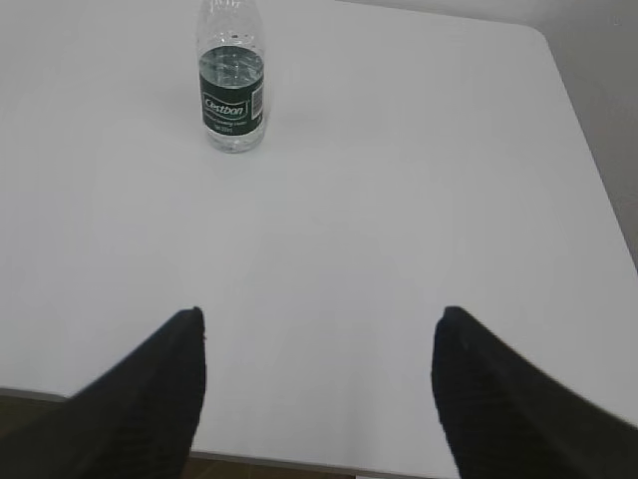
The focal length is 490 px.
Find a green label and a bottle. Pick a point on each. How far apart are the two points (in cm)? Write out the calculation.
Green label: at (233, 110), depth ≈ 43.2 cm
Bottle: at (231, 50), depth ≈ 39.9 cm
Offset in the image plane ≈ 4.1 cm
Depth offset = 43.2 - 39.9 = 3.3 cm
Total distance = √(offset in the image plane² + depth offset²) = √(4.1² + 3.3²) = 5.3 cm
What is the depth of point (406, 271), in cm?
41.5
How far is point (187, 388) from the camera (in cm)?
10.0
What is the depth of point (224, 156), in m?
0.471
